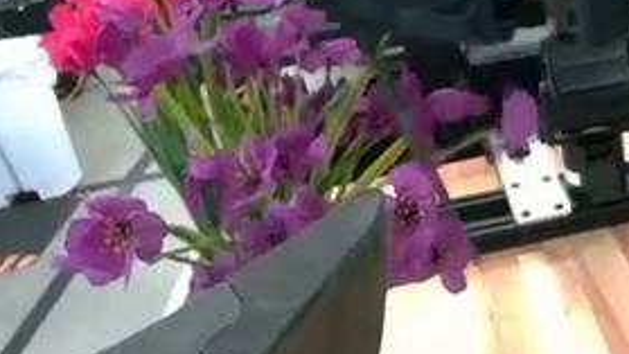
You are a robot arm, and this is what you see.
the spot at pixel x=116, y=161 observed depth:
332 centimetres
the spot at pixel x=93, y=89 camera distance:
417 centimetres
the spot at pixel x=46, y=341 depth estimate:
229 centimetres
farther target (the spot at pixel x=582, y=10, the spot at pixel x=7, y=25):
the spot at pixel x=7, y=25
